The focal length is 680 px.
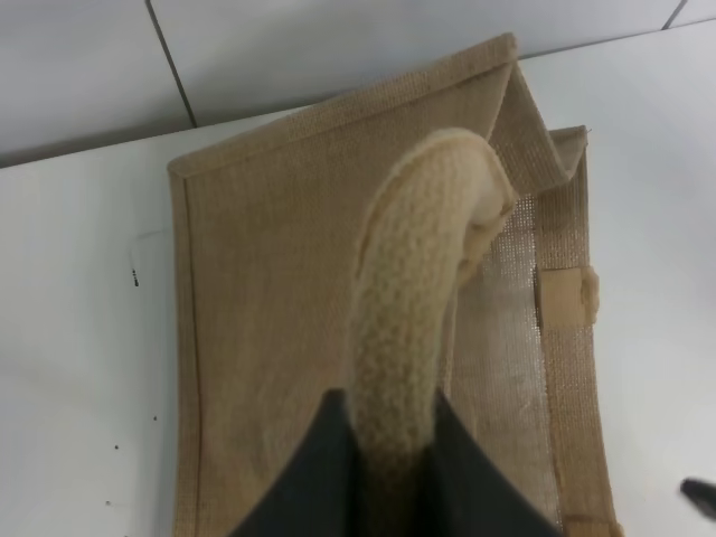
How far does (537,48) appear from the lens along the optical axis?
1.693 ft

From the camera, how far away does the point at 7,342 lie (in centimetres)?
48.1

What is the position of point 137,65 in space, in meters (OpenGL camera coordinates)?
(-0.144, 0.132, -0.434)

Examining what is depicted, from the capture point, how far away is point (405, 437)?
0.308 ft

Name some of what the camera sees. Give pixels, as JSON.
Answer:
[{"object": "handle", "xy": [414, 291]}, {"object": "bag", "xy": [267, 279]}]

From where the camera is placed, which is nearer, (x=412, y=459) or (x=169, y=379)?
(x=412, y=459)

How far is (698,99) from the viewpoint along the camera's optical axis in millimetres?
516

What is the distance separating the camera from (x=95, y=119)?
0.490 metres

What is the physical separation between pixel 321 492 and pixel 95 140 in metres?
0.493

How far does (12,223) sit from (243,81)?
19.9 centimetres

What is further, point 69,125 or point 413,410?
point 69,125

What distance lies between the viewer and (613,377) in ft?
1.510

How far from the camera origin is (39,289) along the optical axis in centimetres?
49.1

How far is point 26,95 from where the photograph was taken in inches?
17.48

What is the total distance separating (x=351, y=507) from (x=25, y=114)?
0.460 m

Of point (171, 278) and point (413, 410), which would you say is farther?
point (171, 278)

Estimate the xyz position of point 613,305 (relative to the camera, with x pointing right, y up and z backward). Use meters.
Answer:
(0.173, -0.023, -0.473)

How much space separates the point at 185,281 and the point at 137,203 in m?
0.090
